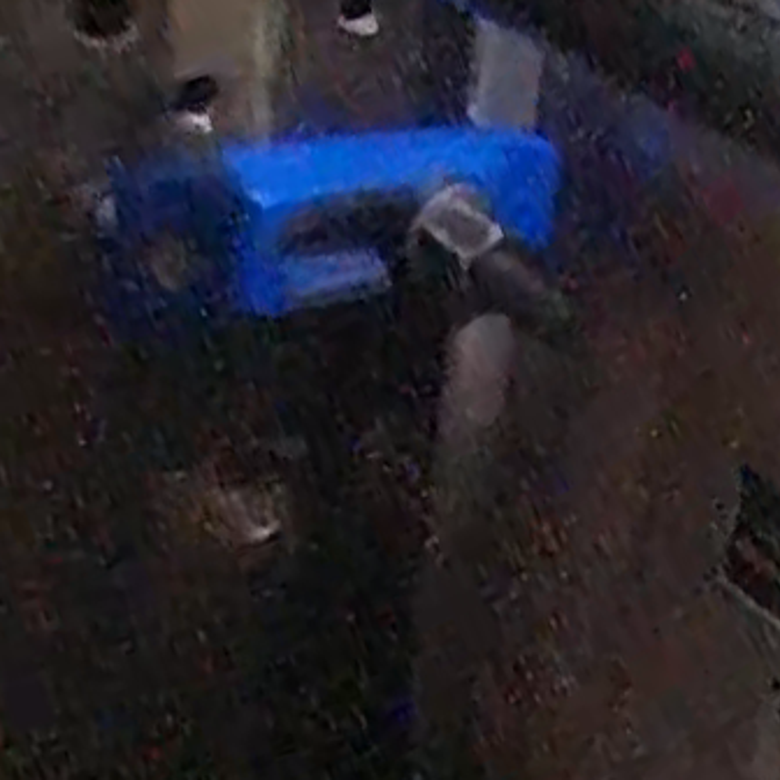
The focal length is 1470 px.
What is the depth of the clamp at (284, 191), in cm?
41.1
